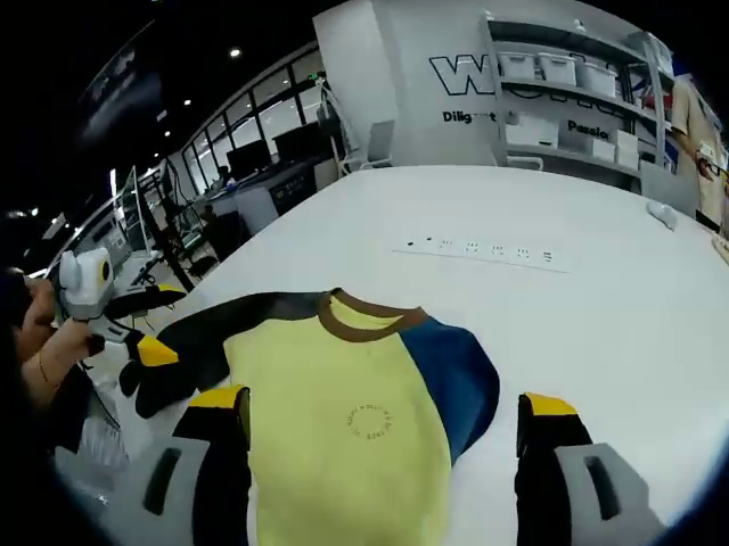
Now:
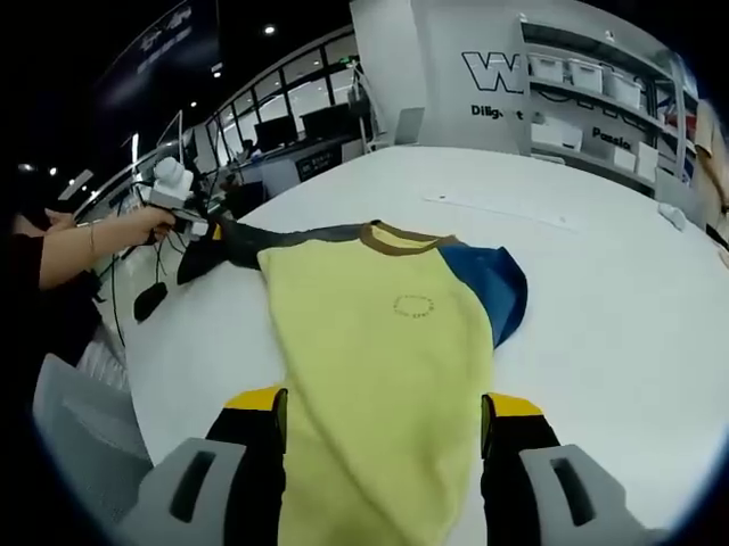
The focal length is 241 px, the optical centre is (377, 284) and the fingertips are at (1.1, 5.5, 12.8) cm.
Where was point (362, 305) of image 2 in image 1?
[320, 416]
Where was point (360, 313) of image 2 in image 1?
[318, 426]
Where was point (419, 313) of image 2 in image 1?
[375, 432]
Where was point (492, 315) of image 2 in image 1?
[453, 431]
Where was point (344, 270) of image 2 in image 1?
[302, 365]
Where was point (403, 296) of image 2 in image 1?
[359, 407]
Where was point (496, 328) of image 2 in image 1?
[456, 444]
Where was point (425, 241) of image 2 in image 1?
[388, 318]
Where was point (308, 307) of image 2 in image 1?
[269, 419]
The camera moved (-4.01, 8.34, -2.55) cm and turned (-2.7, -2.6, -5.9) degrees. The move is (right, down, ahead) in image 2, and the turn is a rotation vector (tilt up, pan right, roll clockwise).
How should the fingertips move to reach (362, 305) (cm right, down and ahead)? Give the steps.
Same point in image 1: (320, 416)
Lens distortion: too large to triangulate
Depth by eye ~ 22.6 cm
Right of the camera = (x - centre x) * depth / focal length = (362 - 377) * 22.6 / 241 = -1.4 cm
Down from the camera = (y - centre y) * depth / focal length = (305 - 284) * 22.6 / 241 = 2.0 cm
Offset = (right, down, depth) - fingertips = (-1.4, 2.0, 22.6) - (1.1, 5.5, 12.8) = (-2.5, -3.5, 9.8) cm
Between the fingers? no
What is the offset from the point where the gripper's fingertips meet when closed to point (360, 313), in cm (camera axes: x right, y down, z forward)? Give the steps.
Same point in image 1: (318, 426)
Lens distortion: too large to triangulate
Depth by eye ~ 21.8 cm
Right of the camera = (x - centre x) * depth / focal length = (360 - 377) * 21.8 / 241 = -1.5 cm
Down from the camera = (y - centre y) * depth / focal length = (313 - 284) * 21.8 / 241 = 2.6 cm
Offset = (right, down, depth) - fingertips = (-1.5, 2.6, 21.8) - (1.1, 5.5, 12.8) = (-2.6, -2.9, 9.0) cm
Between the fingers? no
